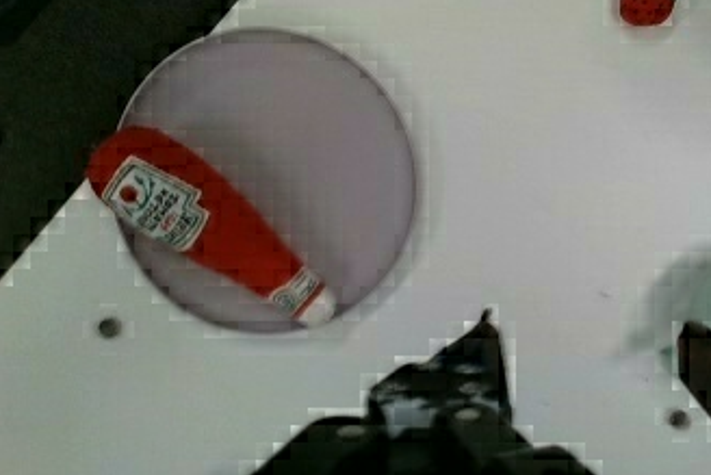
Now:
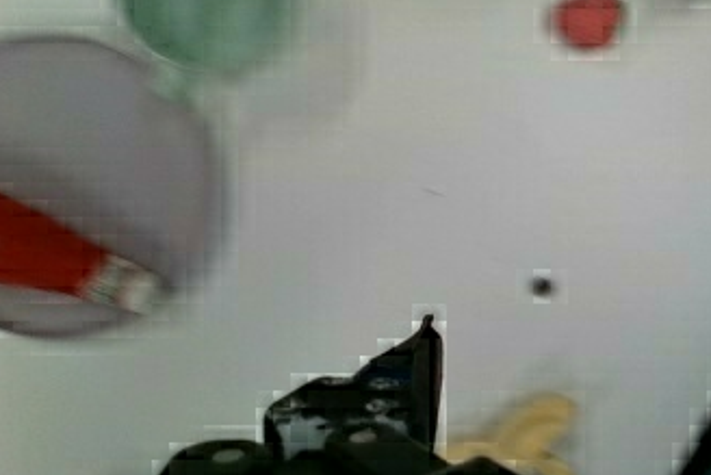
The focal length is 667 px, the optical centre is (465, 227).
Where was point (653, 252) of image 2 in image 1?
[411, 123]
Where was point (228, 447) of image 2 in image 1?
on the gripper
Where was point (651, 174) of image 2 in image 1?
[434, 51]
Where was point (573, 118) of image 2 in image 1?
out of view
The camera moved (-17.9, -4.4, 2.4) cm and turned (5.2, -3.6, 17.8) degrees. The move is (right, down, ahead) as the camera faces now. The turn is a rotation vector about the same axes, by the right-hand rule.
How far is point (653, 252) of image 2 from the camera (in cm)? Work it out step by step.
Same point in image 1: (411, 123)
Lens distortion: small
Without the rotation = (411, 123) rotated by (-5.2, 3.6, -17.8) degrees = (433, 198)
Parallax in x = 433 − 653 = -220 px
Pixels from centre = 433 − 465 = -32 px
Depth = (focal length × move right − pixels from centre × move ahead) / parallax = (667 × (-17.9) − (-32) × 2.4) / (-220) = (-11939.3 − (-76.8)) / (-220) = -11862.5 / (-220) = 53.9 cm
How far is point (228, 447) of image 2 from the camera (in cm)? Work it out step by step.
Same point in image 1: it moves with the camera, so can't triangulate
Estimated depth ≈ 9.6 cm
